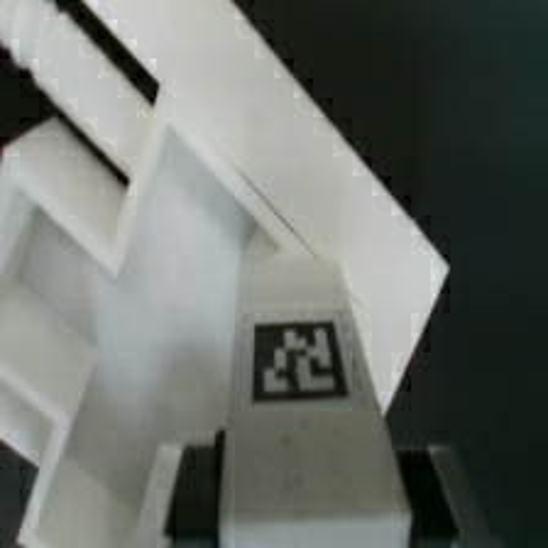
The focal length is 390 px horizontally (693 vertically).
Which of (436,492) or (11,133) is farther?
(11,133)

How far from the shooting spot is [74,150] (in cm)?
13.0

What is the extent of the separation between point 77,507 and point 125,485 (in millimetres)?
19

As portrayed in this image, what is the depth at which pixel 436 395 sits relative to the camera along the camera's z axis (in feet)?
0.547

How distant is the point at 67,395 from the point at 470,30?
0.156m

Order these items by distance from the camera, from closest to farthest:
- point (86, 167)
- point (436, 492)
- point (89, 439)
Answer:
point (436, 492)
point (86, 167)
point (89, 439)

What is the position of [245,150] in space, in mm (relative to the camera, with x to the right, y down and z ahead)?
(-9, -19, 111)

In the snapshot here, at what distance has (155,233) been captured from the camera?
14.1 cm

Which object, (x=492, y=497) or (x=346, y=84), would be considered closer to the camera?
(x=346, y=84)

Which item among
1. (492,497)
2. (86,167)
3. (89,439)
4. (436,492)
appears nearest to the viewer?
(436,492)

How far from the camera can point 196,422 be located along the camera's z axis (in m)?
0.159

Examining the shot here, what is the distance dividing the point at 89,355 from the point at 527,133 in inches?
6.74

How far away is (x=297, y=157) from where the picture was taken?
0.112 meters

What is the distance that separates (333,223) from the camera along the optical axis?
11.7 cm

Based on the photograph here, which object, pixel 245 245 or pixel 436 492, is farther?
pixel 245 245

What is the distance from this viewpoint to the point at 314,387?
74 millimetres

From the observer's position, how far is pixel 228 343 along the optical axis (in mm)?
153

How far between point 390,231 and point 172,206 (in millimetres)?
76

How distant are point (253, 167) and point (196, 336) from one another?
0.056m

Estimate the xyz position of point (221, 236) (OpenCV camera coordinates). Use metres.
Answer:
(-0.021, -0.007, 0.144)

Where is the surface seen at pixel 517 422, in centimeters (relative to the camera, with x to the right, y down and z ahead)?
(10.7, 3.8, 17.3)

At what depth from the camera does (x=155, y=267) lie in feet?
0.473
